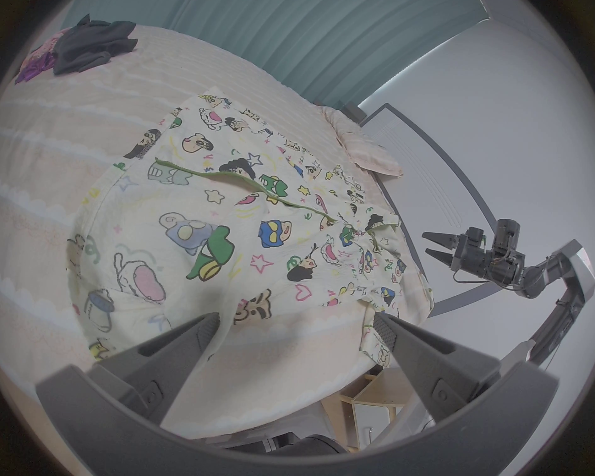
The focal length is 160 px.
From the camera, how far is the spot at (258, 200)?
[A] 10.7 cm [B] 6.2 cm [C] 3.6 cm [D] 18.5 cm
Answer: [D] 18.5 cm
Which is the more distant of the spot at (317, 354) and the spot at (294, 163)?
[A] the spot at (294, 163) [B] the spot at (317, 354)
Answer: [A] the spot at (294, 163)
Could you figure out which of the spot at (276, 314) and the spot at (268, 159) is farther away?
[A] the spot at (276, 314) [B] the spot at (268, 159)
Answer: [B] the spot at (268, 159)
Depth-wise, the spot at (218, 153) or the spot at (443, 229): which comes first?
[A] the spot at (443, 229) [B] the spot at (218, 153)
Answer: [B] the spot at (218, 153)
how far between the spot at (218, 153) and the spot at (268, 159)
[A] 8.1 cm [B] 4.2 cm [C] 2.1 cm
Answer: [A] 8.1 cm
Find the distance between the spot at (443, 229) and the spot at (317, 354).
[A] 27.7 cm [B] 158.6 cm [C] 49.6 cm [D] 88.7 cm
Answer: [D] 88.7 cm
